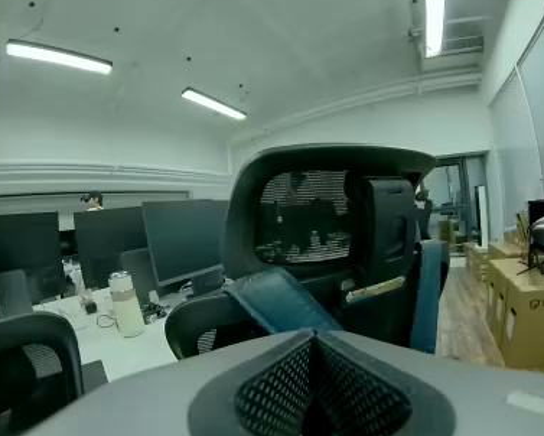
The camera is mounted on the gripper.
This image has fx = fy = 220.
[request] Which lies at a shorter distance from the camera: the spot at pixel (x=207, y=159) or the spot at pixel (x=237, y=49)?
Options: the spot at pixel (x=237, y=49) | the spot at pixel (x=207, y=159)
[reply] the spot at pixel (x=237, y=49)
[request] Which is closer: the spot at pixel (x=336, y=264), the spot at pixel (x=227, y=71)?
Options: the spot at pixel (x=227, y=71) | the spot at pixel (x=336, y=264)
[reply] the spot at pixel (x=336, y=264)
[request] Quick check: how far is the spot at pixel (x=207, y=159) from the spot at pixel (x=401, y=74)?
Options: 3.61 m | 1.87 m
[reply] 3.61 m
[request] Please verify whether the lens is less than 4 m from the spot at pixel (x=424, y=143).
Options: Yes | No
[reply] Yes
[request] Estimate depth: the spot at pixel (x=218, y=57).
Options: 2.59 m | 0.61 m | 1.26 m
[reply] 2.59 m
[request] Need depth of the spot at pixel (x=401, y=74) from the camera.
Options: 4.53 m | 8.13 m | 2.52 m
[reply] 2.52 m
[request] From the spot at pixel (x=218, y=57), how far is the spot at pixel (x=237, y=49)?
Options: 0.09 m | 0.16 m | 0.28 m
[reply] 0.28 m
